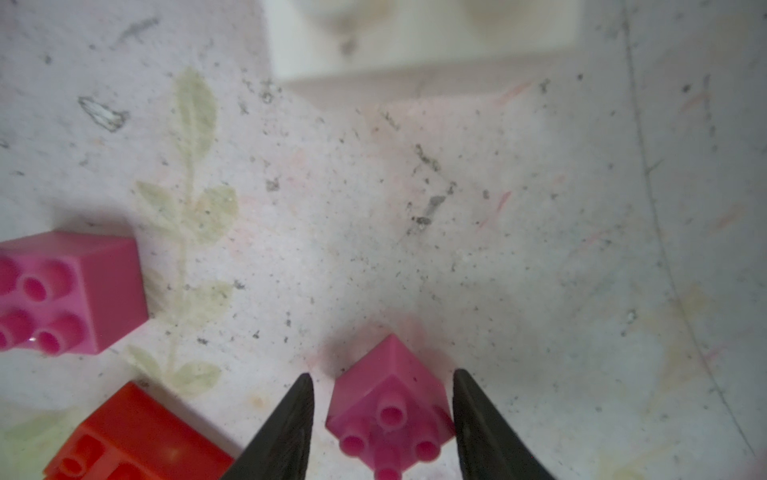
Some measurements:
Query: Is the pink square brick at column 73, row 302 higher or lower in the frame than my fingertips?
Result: higher
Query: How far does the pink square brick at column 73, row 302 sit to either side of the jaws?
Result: left: 94 millimetres
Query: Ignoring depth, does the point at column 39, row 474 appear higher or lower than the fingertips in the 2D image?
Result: lower
